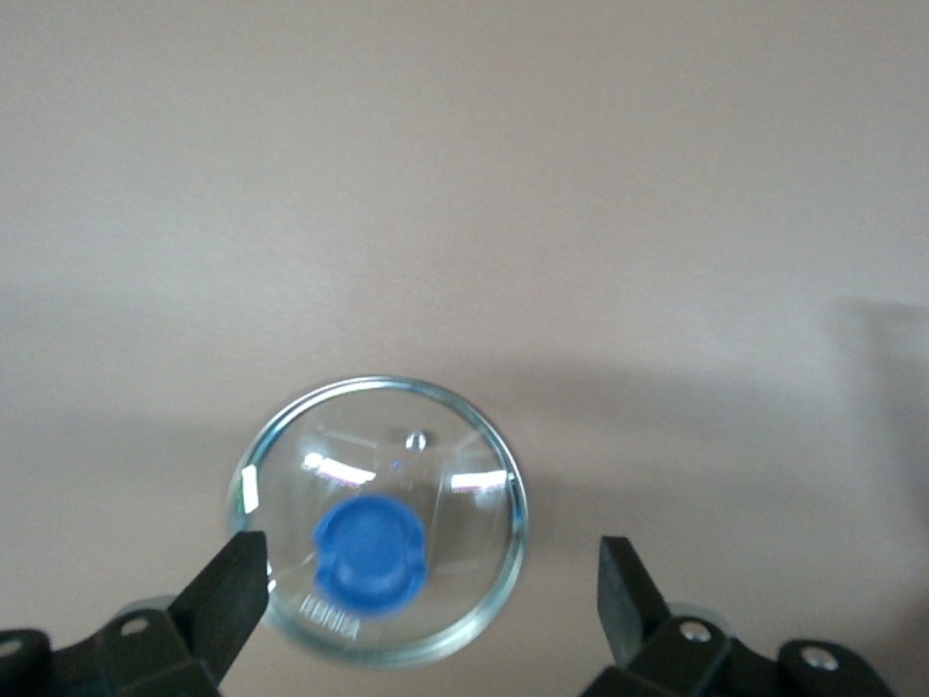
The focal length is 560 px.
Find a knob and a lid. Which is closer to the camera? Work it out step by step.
Knob: pixel (370, 552), depth ≈ 27.7 cm
Lid: pixel (450, 450), depth ≈ 33.4 cm
Comparison: 27.7 < 33.4
Answer: knob
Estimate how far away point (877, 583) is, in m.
0.354
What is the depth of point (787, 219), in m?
0.342
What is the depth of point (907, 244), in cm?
34.8
